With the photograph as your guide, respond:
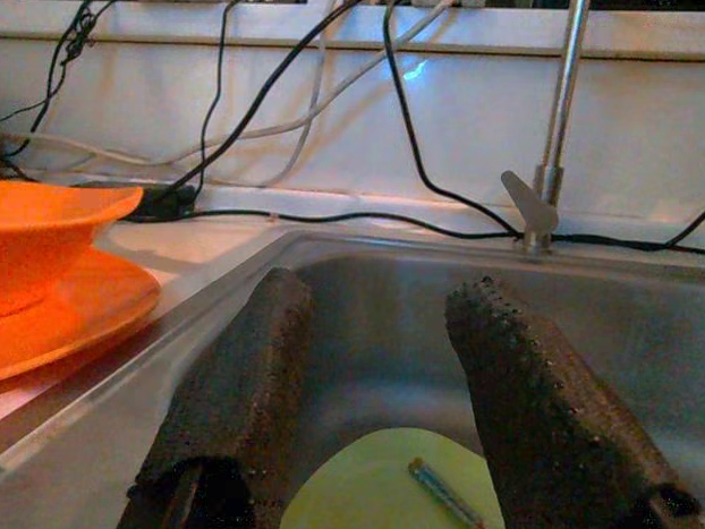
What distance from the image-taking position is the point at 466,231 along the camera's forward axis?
20.51 inches

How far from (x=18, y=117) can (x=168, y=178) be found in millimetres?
231

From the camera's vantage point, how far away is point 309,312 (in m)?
0.095

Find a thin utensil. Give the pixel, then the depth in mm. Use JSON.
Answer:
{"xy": [444, 495], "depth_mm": 358}

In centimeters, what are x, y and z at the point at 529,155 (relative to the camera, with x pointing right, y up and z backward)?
(19.6, 12.1, -49.8)

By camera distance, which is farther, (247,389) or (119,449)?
(119,449)

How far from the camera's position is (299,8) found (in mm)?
476

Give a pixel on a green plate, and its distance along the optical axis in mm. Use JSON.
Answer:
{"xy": [388, 491], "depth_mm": 362}

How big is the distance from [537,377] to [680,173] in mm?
544

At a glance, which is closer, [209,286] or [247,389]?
[247,389]

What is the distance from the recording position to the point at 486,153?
506 millimetres

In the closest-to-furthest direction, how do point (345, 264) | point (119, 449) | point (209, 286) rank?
point (119, 449) → point (209, 286) → point (345, 264)

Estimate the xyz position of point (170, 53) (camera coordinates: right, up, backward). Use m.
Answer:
(-0.218, 0.253, -0.536)

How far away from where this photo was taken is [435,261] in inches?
17.96

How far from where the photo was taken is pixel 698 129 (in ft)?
1.545

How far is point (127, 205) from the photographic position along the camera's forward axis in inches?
10.73

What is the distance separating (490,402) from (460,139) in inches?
18.29

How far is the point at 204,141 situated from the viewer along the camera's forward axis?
539 mm

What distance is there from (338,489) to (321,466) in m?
0.035
